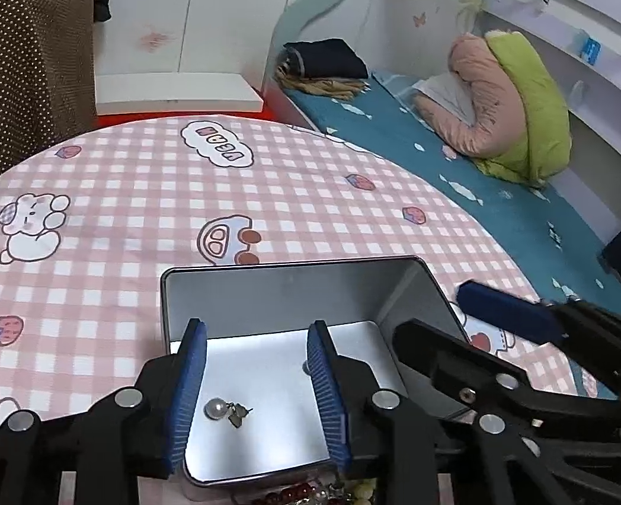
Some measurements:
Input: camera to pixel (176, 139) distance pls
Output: about 34.7 centimeters
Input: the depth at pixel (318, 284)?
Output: about 19.6 centimeters
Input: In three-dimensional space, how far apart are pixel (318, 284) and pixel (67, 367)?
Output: about 14.9 centimeters
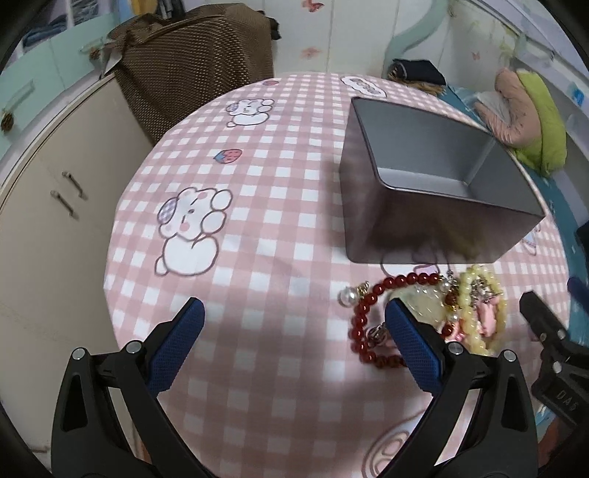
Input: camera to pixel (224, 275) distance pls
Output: about 13.7 centimeters
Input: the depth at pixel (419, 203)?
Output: about 9.2 centimeters
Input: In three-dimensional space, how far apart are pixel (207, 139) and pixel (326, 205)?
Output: about 15.3 centimeters
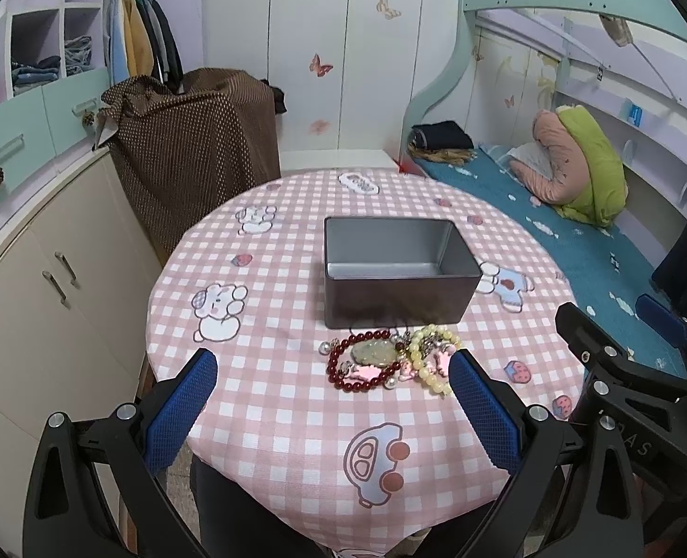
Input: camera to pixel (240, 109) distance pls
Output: about 72.2 centimeters
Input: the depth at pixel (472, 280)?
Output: about 24.3 centimeters
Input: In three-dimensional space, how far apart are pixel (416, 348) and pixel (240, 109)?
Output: about 83.2 centimeters
